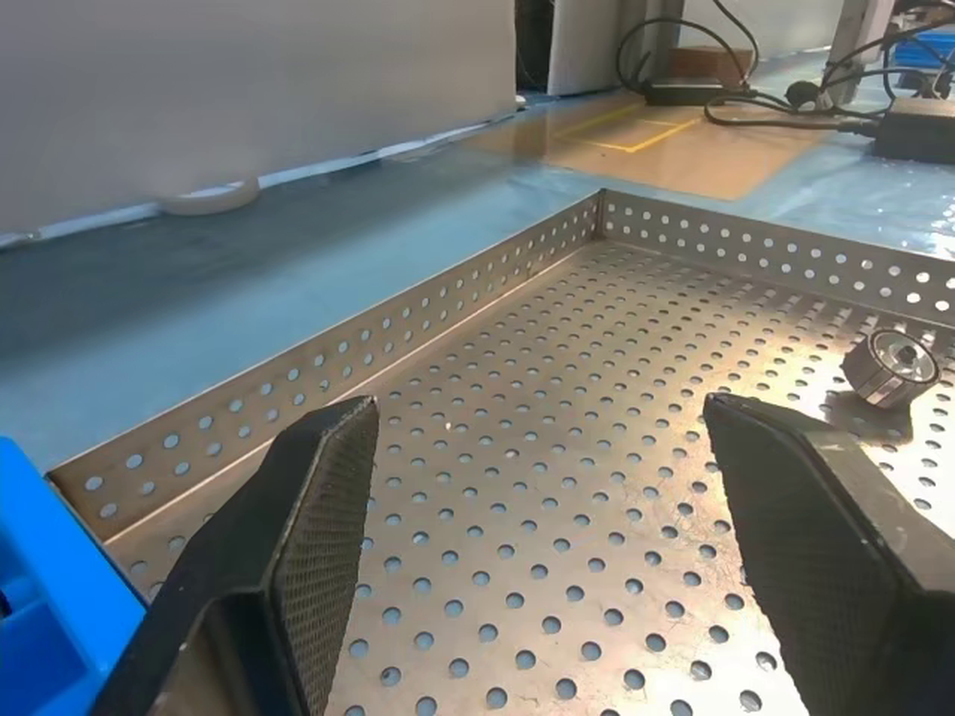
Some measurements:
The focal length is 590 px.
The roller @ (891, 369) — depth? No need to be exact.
around 28cm
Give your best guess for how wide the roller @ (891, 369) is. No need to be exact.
around 4cm
